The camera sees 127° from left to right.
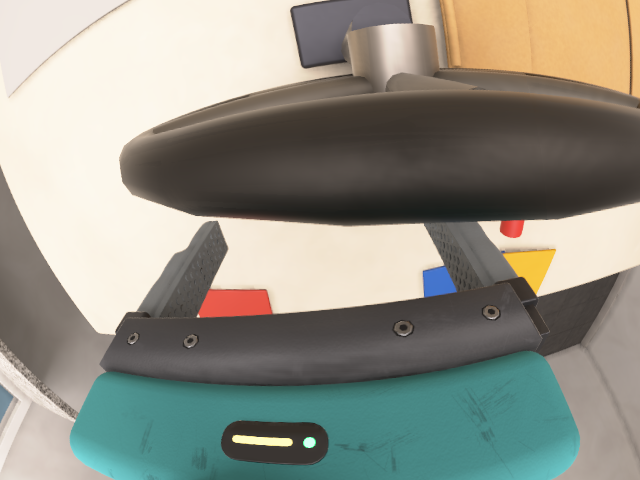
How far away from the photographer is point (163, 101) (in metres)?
0.272

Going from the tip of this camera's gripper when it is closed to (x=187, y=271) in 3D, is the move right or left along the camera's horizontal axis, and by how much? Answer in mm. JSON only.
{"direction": "left", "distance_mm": 58}

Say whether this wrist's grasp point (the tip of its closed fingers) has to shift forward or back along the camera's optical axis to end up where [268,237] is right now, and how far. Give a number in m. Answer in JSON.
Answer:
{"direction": "forward", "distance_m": 0.217}

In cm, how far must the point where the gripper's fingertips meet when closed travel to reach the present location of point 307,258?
23.6

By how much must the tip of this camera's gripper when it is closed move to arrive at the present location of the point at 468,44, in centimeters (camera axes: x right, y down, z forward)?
(15.2, -18.9, 6.8)

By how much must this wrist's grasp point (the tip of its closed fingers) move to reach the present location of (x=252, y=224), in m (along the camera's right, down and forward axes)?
(-0.085, -0.010, 0.207)

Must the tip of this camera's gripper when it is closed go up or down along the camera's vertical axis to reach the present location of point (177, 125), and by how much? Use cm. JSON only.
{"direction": "up", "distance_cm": 3.5}

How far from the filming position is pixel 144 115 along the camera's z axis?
280 mm

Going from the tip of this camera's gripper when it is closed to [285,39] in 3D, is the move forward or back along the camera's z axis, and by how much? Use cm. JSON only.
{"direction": "forward", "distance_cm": 8.8}

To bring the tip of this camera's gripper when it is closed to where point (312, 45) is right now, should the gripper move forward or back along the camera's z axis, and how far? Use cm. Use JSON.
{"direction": "forward", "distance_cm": 8.6}

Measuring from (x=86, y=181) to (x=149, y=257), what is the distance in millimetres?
157

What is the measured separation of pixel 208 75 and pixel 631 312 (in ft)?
9.457

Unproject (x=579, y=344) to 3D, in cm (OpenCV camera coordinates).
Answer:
(254.7, 102.6, 189.4)

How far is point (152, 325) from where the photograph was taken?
0.070 m

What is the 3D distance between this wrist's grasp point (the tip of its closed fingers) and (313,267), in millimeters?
246

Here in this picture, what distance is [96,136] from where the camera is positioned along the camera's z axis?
28.9 cm

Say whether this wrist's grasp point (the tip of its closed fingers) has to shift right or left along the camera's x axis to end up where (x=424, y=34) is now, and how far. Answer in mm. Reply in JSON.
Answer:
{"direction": "right", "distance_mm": 45}

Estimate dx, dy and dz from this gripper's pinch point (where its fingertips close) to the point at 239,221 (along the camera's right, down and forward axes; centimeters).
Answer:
(-10.2, -1.3, 20.5)

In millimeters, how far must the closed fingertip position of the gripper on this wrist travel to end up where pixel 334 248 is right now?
225

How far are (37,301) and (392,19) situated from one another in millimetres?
1991
